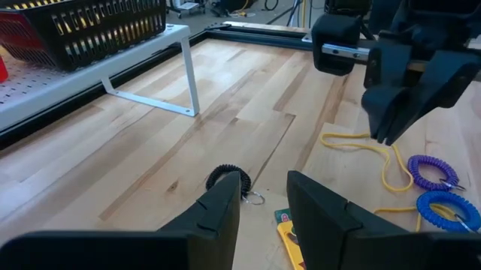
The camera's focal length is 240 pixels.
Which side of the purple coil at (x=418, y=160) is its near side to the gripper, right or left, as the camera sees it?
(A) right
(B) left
B

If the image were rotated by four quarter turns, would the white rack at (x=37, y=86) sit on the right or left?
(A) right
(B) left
B

